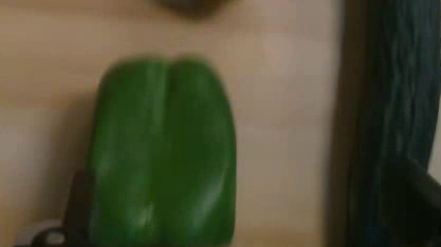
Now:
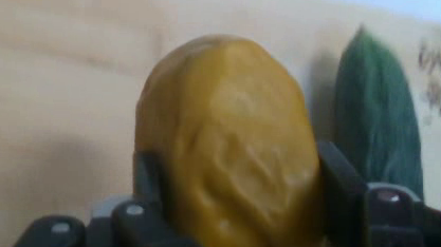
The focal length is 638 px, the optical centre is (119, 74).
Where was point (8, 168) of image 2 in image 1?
out of view
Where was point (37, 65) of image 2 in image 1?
out of view
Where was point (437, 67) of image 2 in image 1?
out of view
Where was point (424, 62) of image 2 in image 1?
out of view
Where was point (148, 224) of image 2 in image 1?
on the gripper
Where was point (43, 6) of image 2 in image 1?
out of view
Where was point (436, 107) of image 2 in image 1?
out of view
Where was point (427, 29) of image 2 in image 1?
out of view
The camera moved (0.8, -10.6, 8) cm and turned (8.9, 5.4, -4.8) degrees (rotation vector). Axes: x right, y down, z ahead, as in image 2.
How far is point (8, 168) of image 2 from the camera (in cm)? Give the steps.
Same point in image 1: out of view, so can't triangulate
Estimated depth ≈ 29.7 cm
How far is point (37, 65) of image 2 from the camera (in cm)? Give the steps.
Same point in image 1: out of view, so can't triangulate
Estimated depth ≈ 32.0 cm
